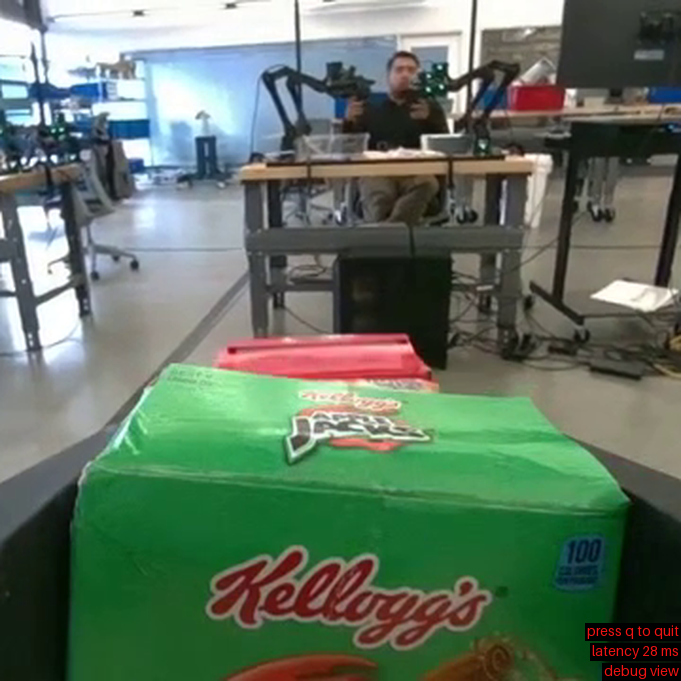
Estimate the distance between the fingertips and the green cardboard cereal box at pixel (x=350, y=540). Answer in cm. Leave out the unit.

3.4

